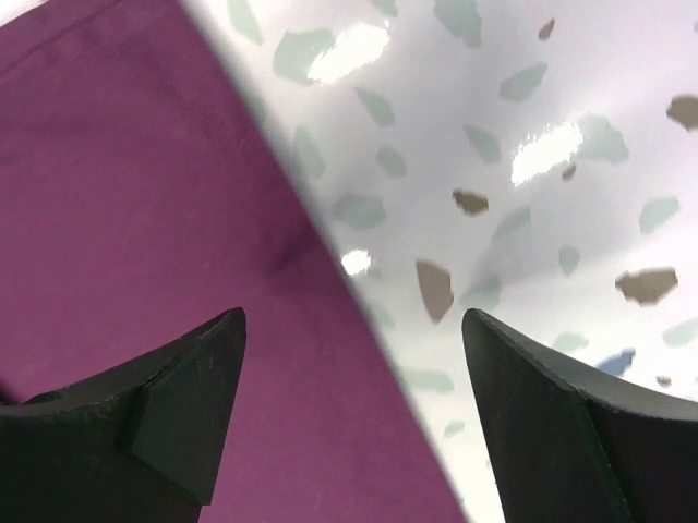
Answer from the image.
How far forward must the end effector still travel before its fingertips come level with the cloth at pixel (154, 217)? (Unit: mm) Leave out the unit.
31
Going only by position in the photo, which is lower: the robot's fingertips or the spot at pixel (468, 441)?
the spot at pixel (468, 441)
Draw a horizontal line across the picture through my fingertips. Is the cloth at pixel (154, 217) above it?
yes
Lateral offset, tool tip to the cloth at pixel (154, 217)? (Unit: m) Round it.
0.07 to the left
